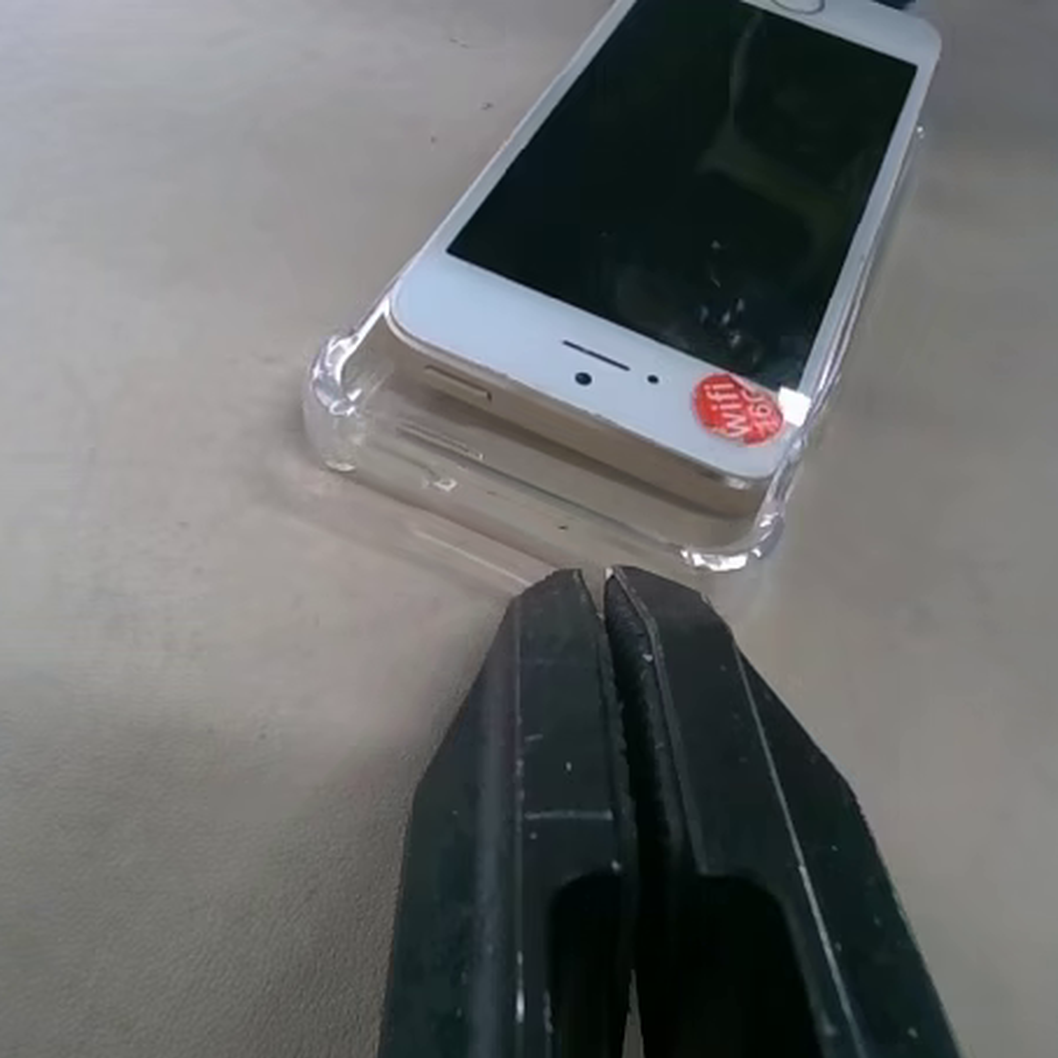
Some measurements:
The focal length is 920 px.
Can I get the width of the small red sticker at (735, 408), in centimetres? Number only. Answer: 1.1
